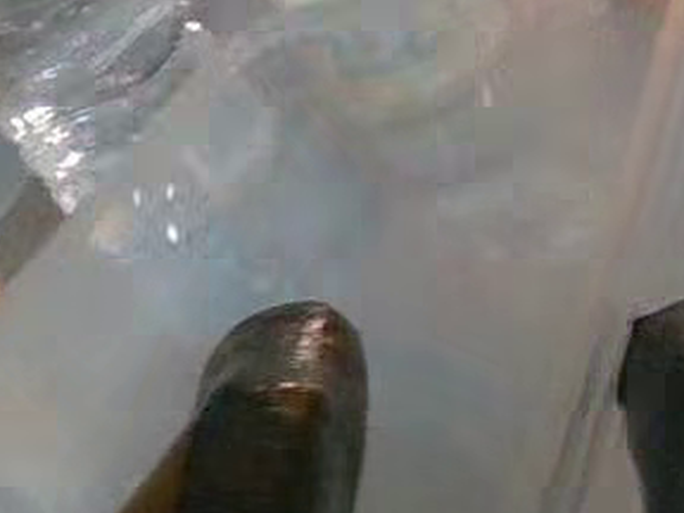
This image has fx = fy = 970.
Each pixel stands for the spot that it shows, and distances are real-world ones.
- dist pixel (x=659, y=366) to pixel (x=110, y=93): 7.0 in
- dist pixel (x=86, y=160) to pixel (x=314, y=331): 6.5 in
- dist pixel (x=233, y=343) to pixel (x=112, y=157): 6.5 in
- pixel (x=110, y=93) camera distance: 9.4 in
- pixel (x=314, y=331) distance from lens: 3.8 in
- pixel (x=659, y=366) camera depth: 3.6 in
